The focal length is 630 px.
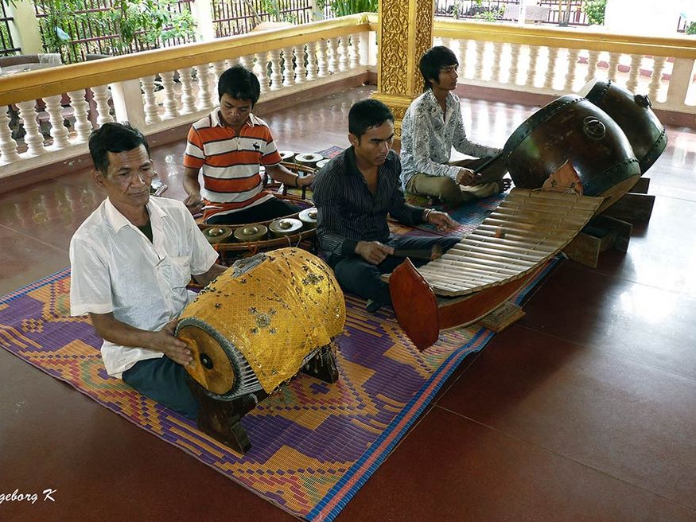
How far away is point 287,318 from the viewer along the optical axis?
213 centimetres

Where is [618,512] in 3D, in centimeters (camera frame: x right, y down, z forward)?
(90, 84, 207)

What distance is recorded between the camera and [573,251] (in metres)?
3.62

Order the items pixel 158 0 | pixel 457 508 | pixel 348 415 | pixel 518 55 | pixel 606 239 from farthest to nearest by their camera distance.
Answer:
pixel 158 0
pixel 518 55
pixel 606 239
pixel 348 415
pixel 457 508

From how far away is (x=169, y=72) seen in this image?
5.91m

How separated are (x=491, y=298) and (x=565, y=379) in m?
0.47

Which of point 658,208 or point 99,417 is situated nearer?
point 99,417

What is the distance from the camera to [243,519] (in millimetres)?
2088

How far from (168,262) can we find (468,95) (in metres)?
5.86

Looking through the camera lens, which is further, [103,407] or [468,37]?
[468,37]

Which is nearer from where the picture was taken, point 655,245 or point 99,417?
point 99,417

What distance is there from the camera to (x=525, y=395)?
2.62 m

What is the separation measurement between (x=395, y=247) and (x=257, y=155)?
970 millimetres

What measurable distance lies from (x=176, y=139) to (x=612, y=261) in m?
4.24

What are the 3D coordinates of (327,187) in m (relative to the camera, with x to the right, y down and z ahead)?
(-0.10, -0.36, 3.10)

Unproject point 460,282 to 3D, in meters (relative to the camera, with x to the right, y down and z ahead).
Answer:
(0.46, 0.09, 2.57)

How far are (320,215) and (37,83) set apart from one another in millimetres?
3193

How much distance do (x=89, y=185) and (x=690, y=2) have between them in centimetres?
1427

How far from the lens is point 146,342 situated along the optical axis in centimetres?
224

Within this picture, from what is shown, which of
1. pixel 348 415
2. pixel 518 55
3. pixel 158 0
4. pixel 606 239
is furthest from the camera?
pixel 158 0

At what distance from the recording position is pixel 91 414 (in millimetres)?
2584

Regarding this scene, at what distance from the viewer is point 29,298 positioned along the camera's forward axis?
133 inches

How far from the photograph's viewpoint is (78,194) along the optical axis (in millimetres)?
4896
